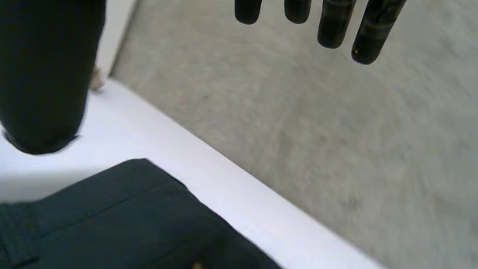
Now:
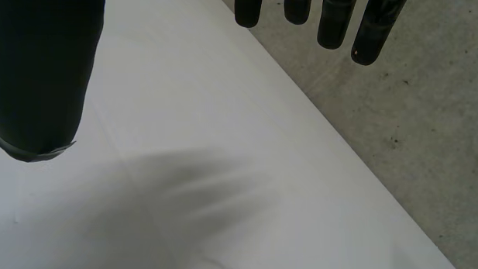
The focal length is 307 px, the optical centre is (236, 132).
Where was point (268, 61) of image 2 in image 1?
[209, 154]
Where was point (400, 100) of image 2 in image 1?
[343, 160]
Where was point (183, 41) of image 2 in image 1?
[104, 169]
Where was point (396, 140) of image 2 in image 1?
[355, 200]
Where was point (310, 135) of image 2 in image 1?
[265, 225]
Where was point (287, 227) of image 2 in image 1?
out of view
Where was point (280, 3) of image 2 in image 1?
[207, 96]
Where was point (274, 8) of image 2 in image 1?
[203, 102]
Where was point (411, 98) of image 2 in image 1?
[353, 156]
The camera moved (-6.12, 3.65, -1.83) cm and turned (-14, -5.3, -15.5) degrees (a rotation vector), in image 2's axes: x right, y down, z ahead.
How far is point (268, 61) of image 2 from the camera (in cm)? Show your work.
Same point in image 1: (209, 154)
Lens distortion: small
Without the rotation = (209, 154) rotated by (14, 5.3, 15.5) degrees = (242, 75)
Parallax in x = 242 − 268 = -26 px
Pixels from centre = 242 − 236 = 6 px
Depth = (focal length × move right − pixels from centre × move ahead) ÷ parallax = (307 × (-6.12) − 6 × (-1.83)) ÷ (-26) = (-1878.84 − (-10.98)) ÷ (-26) = -1867.86 ÷ (-26) = 71.8 cm
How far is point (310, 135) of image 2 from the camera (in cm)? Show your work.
Same point in image 1: (265, 225)
Lens distortion: small
Without the rotation = (265, 225) rotated by (14, 5.3, 15.5) degrees = (277, 157)
Parallax in x = 277 − 310 = -33 px
Pixels from centre = 277 − 236 = 41 px
Depth = (focal length × move right − pixels from centre × move ahead) ÷ parallax = (307 × (-6.12) − 41 × (-1.83)) ÷ (-33) = (-1878.84 − (-75.03)) ÷ (-33) = -1803.81 ÷ (-33) = 54.7 cm
